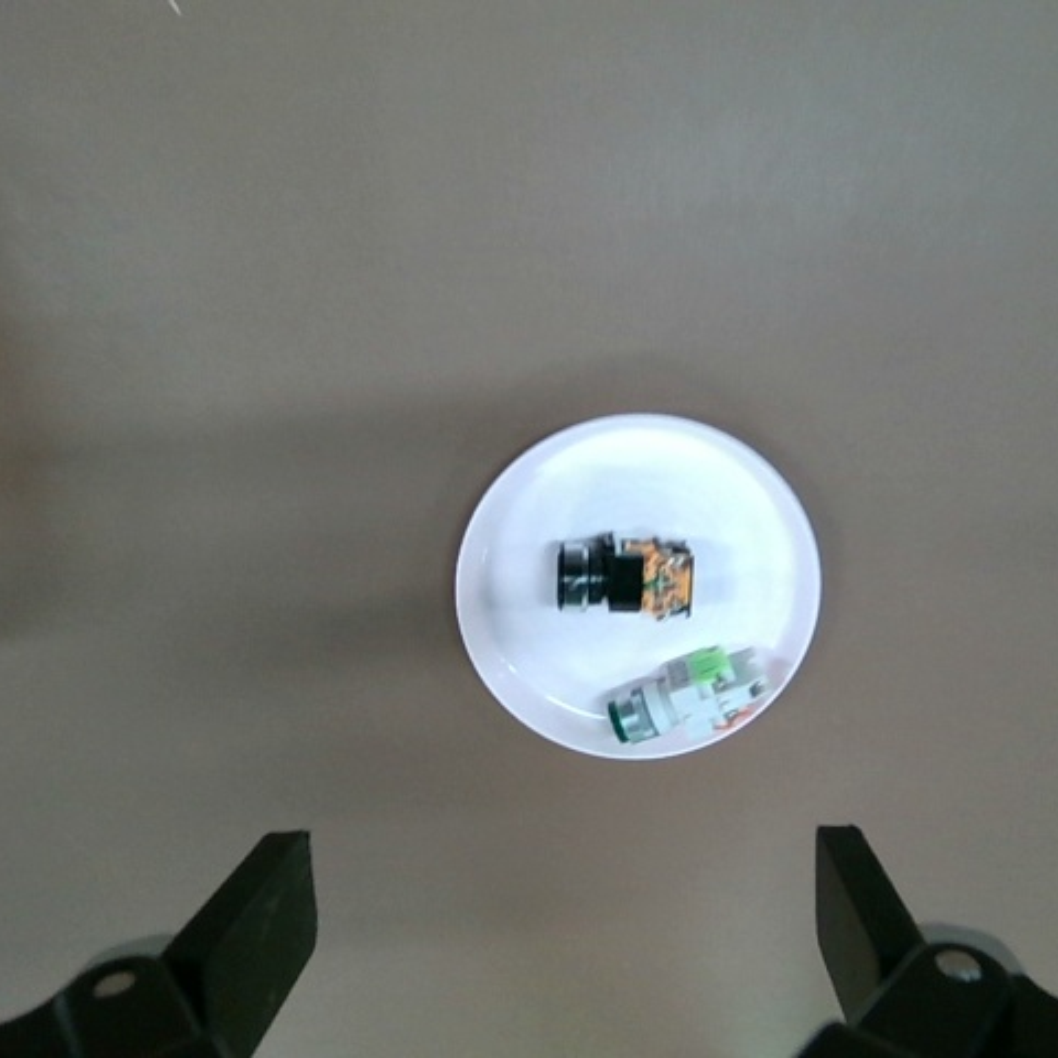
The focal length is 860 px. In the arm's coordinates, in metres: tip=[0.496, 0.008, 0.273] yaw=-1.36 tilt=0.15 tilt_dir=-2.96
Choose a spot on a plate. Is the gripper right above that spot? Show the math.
Plate: at (627, 474)
Going straight down, the gripper lands at: (594, 505)
Gap right in the image ≈ 0.017 m
Gap up in the image ≈ 0.016 m
Image right, in the arm's axes = (cos(yaw), sin(yaw)) = (cos(-1.36), sin(-1.36)) = (0.209, -0.978)
Image up, in the arm's axes = (-sin(yaw), cos(yaw)) = (0.978, 0.209)
Move = gap right × image right + gap up × image up = 0.017 × (0.209, -0.978) + 0.016 × (0.978, 0.209) = (0.019, -0.013) m
New position = tip + move = (0.496, 0.008) + (0.019, -0.013) = (0.515, -0.005) m
Distance to move = √(0.019² + (-0.013)²) = 0.023 m
Lined up (within 0.02 m)? 0.023 ≥ 0.02, so no
